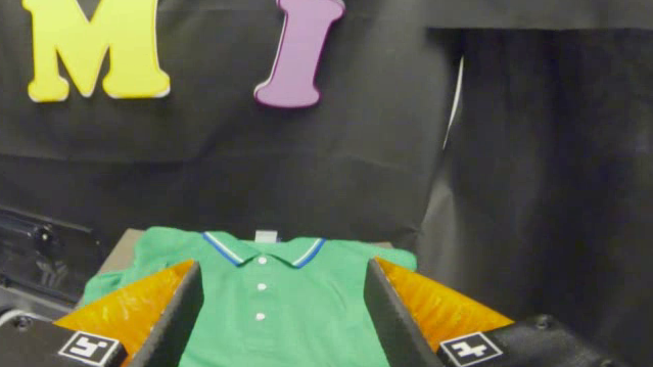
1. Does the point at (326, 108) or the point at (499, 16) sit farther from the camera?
The point at (326, 108)
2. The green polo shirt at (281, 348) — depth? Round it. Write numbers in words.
Twenty-four centimetres
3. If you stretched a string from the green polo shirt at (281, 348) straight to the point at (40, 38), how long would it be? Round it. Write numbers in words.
Seventy-seven centimetres
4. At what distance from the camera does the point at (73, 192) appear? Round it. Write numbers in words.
Sixty-three centimetres
